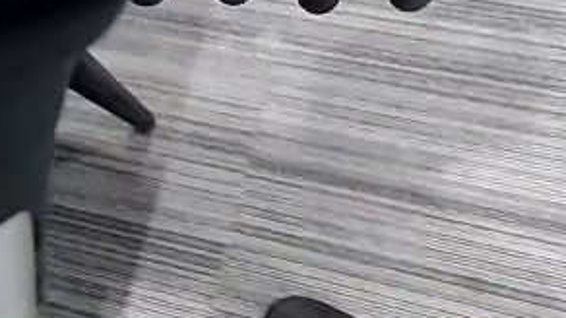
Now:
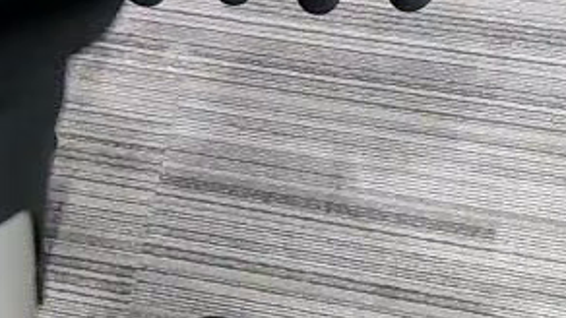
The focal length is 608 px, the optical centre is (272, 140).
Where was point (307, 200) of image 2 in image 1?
[392, 190]
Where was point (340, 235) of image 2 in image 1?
[426, 226]
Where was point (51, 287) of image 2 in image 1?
[146, 258]
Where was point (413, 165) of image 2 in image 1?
[503, 160]
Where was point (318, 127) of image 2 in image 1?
[406, 117]
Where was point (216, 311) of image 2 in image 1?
[302, 291]
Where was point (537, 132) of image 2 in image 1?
out of view
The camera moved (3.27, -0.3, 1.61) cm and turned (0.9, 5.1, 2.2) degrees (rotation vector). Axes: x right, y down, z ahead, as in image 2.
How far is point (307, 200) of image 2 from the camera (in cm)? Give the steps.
In image 1: (392, 190)
Lens distortion: small
With the camera's turn undone = (392, 190) rotated by (-0.9, -5.1, -2.2) degrees = (339, 195)
Disparity in x = 339 - 307 = 32 px
Pixels from centre = 339 - 272 = 67 px
Depth = (focal length * move right - pixels from centre * move ahead) / disparity = (608 * 3.27 - 67 * 1.61) / 32 = (1988.16 - 107.87) / 32 = 1880.29 / 32 = 58.8 cm
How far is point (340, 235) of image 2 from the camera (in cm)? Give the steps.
In image 1: (426, 226)
Lens distortion: small
With the camera's turn undone = (426, 226) rotated by (-0.9, -5.1, -2.2) degrees = (373, 229)
Disparity in x = 373 - 340 = 33 px
Pixels from centre = 373 - 272 = 101 px
Depth = (focal length * move right - pixels from centre * move ahead) / disparity = (608 * 3.27 - 101 * 1.61) / 33 = (1988.16 - 162.61) / 33 = 1825.55 / 33 = 55.3 cm
